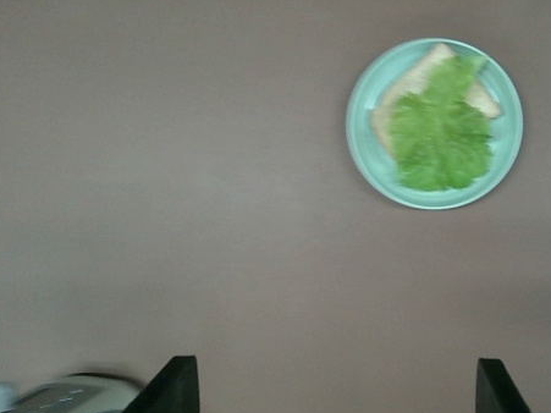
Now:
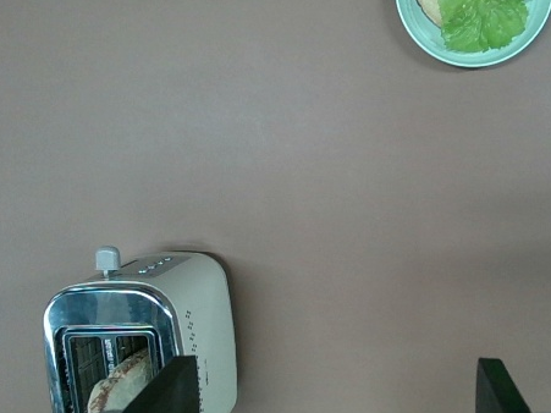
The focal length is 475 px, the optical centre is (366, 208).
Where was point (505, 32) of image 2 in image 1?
[466, 173]
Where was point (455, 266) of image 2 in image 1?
out of view
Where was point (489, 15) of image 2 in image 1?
[449, 155]
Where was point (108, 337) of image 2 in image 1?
out of view
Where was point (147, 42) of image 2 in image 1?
[94, 151]
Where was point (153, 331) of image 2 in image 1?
out of view
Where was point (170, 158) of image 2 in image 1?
[104, 273]
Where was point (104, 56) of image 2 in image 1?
[49, 163]
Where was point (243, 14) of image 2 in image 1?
[194, 131]
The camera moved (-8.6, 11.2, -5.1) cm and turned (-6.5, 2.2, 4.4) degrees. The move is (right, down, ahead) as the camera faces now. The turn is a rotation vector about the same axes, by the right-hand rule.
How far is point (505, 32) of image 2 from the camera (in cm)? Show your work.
Same point in image 1: (466, 173)
Lens distortion: small
With the camera's turn undone = (466, 173) rotated by (6.5, -2.2, -4.4) degrees = (443, 112)
Disparity in y = 112 - 32 = 80 px
Pixels from centre = 112 - 208 = -96 px
Depth = (focal length · move down - pixels from centre · move ahead) / disparity = (475 · 11.2 - (-96) · (-5.1)) / 80 = (5320 - 489.6) / 80 = 4830.4 / 80 = 60.4 cm
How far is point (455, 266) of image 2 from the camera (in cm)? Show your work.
Same point in image 1: out of view, so can't triangulate
Estimated depth ≈ 65.4 cm
